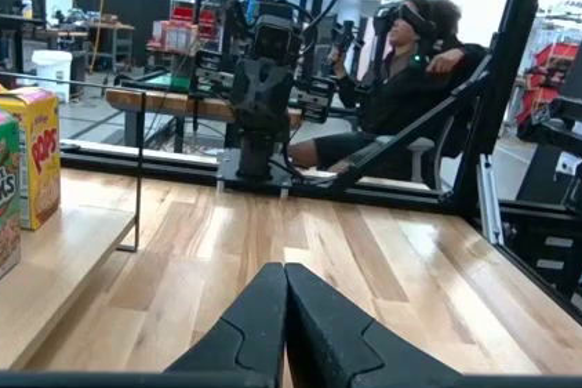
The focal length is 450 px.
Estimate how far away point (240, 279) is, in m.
0.49
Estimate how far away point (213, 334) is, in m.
0.07
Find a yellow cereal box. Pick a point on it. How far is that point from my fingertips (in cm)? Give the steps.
Where the fingertips would meet: pixel (288, 284), depth ≈ 11.0 cm
Yellow cereal box: pixel (28, 101), depth ≈ 40.1 cm
Ahead = object depth - fingertip depth = 40.1 - 11.0 = 29.1 cm
Right of the fingertips ≈ -20.8 cm
Down from the fingertips ≈ -11.4 cm
Straight-line distance = √(ahead² + right² + down²) = √(29.1² + (-20.8)² + (-11.4)²) = 37.5 cm
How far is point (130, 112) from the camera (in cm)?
183.8
